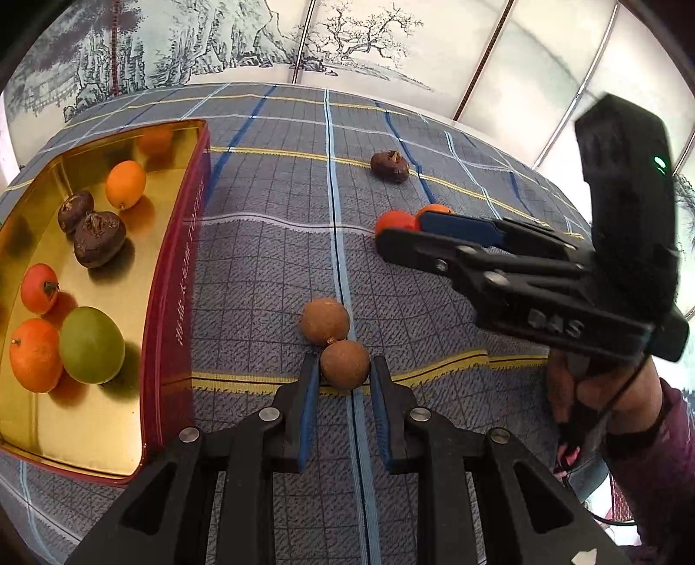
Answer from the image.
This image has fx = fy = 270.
1. Looking at the picture, what's the actual width of the round tan-brown fruit at x=343, y=361?
21 mm
2. Which is closer to the camera if you compare the wrinkled dark brown fruit at x=389, y=165 and the round tan-brown fruit at x=343, y=361?
A: the wrinkled dark brown fruit
B: the round tan-brown fruit
B
